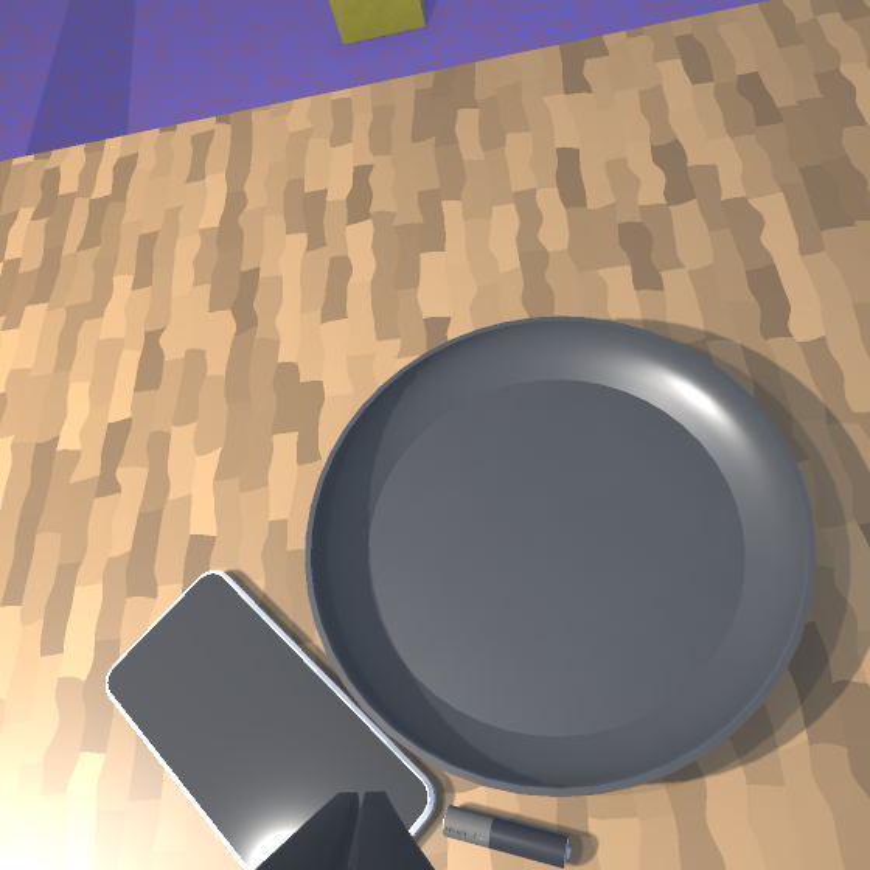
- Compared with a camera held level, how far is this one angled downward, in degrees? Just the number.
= 60
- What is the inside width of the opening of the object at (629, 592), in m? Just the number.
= 0.193
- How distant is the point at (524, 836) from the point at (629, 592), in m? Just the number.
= 0.097
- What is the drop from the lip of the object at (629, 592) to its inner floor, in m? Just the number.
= 0.020
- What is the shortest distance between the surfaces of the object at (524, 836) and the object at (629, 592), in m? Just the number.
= 0.016
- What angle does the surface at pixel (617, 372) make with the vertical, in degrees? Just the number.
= 59
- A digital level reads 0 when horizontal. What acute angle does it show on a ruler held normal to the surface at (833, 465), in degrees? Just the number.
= 90
